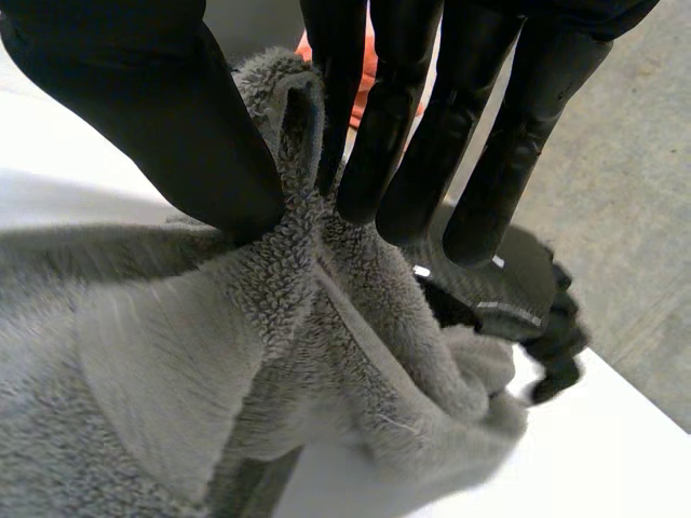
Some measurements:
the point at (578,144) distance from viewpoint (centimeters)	75.0
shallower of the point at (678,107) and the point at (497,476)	point at (497,476)
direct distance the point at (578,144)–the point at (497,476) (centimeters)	62.3
